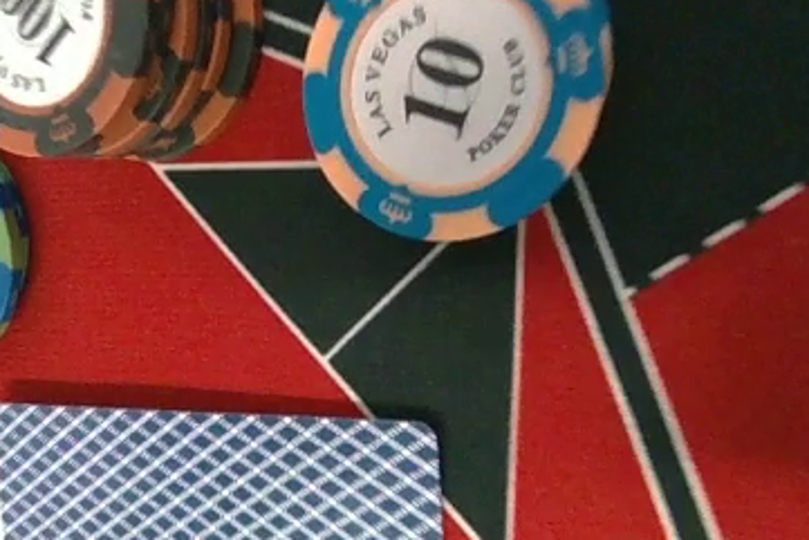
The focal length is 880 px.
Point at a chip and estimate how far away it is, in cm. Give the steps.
Pixel: (458, 54)
Edge pixels: (327, 0), (588, 141)
Size in the image = sqrt((588 - 327)^2 + (141 - 0)^2) = 297 px
Physical size: about 3.9 cm
Distance from the camera = focal length * physical size / size in the image = 880 * 3.9 / 297 = 11.6 cm
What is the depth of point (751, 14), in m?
0.105
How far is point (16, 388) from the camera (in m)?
0.161
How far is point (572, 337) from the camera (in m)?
0.119
